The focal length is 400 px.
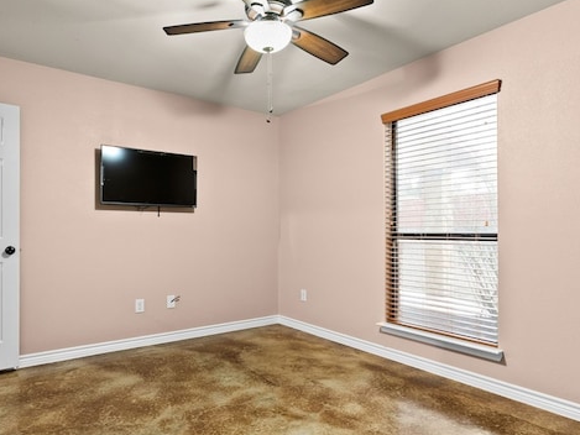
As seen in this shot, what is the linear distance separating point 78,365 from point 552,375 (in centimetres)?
329

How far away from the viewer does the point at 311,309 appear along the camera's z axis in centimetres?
420

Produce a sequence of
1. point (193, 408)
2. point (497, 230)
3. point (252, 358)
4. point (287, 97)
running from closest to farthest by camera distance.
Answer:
point (193, 408) → point (497, 230) → point (252, 358) → point (287, 97)

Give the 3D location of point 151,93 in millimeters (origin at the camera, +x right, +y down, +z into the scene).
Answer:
(-1304, -1162, 3746)

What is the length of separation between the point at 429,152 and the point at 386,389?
5.86 feet

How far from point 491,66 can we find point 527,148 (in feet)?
2.06

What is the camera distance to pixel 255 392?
259 centimetres

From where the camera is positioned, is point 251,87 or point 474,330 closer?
point 474,330

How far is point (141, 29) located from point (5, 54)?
1.20m

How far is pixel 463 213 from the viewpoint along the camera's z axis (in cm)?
300

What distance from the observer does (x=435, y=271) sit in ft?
10.3

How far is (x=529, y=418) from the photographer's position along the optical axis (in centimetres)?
233

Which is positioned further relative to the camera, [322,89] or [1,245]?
[322,89]

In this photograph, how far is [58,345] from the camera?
3.15 meters

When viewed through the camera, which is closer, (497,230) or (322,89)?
(497,230)

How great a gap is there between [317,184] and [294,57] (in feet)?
4.52

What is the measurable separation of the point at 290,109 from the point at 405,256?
2078 mm

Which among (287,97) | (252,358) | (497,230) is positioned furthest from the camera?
(287,97)

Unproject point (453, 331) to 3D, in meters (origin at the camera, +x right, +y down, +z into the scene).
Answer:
(1.20, 0.85, 3.02)

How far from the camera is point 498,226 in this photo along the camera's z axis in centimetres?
276

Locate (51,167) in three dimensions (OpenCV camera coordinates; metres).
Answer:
(-1.95, -0.41, 3.17)

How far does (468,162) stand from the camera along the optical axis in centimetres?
297

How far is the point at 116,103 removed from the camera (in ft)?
11.6
